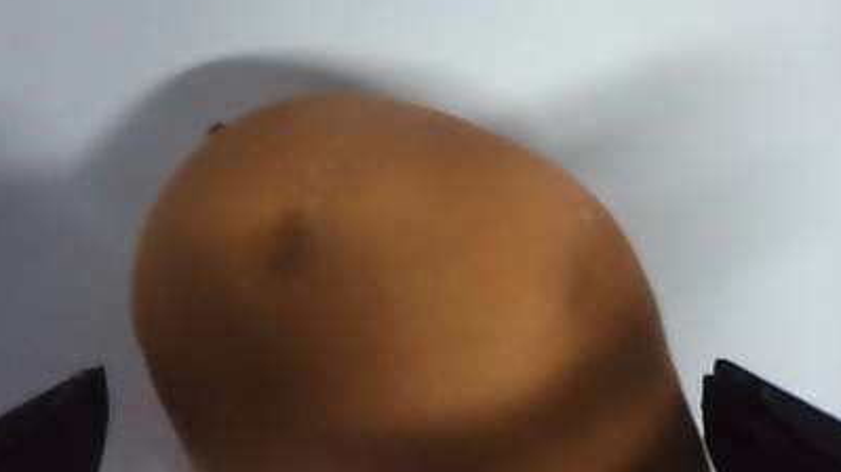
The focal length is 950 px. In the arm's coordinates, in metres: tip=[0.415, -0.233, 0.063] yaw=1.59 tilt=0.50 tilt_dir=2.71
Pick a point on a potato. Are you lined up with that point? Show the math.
Potato: at (416, 405)
Spot straight below the gripper: (409, 397)
Gap right in the picture ≈ -0.004 m
Gap up in the picture ≈ 0.001 m
Picture right, in the arm's axes = (cos(yaw), sin(yaw)) = (cos(1.59), sin(1.59)) = (-0.019, 1.000)
Picture up, in the arm's axes = (-sin(yaw), cos(yaw)) = (-1.000, -0.019)
Move = gap right × picture right + gap up × picture up = -0.004 × (-0.019, 1.000) + 0.001 × (-1.000, -0.019) = (-0.001, -0.004) m
New position = tip + move = (0.415, -0.233) + (-0.001, -0.004) = (0.414, -0.237) m
Distance to move = √((-0.001)² + (-0.004)²) = 0.004 m
Lined up (within 0.02 m)? 0.004 < 0.02, so yes
